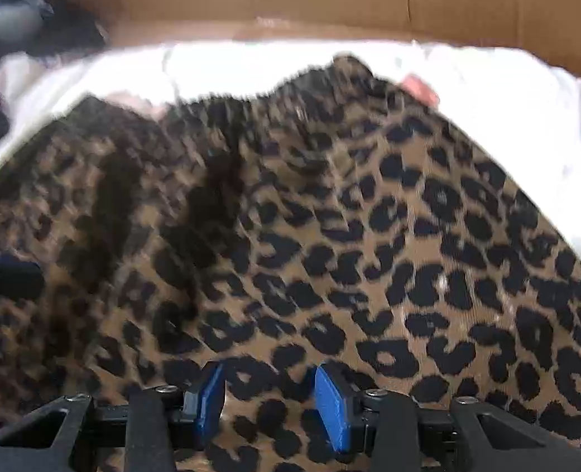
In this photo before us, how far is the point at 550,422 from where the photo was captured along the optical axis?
0.484 ft

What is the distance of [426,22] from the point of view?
1.274ft

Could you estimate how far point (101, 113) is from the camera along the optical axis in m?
0.337

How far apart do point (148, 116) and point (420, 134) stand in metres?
0.226

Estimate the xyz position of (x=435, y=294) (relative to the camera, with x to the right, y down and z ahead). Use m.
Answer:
(0.067, 0.026, 0.182)

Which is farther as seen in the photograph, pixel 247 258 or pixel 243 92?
pixel 243 92

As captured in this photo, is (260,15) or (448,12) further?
(260,15)

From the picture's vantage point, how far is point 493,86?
296 millimetres

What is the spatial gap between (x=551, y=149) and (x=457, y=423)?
24.7 centimetres

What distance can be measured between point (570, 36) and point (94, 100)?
1.506 ft

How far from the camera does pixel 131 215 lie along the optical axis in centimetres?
26.3

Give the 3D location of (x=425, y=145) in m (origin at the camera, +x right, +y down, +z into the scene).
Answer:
(0.075, -0.051, 0.219)

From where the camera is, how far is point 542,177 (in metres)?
0.237

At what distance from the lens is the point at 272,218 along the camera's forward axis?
0.245m

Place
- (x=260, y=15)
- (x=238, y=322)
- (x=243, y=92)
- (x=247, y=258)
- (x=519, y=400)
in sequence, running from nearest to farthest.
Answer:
(x=519, y=400)
(x=238, y=322)
(x=247, y=258)
(x=243, y=92)
(x=260, y=15)

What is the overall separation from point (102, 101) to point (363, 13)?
296mm

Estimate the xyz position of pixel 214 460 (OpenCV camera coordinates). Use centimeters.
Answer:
(-3.5, 10.2, 16.9)

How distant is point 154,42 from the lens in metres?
0.542

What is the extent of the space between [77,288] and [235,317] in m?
0.108

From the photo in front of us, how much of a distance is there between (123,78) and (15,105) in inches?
7.11

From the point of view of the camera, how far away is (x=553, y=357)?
160 millimetres

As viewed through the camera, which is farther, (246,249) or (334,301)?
(246,249)

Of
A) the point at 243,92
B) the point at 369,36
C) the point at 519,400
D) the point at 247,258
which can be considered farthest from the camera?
the point at 369,36
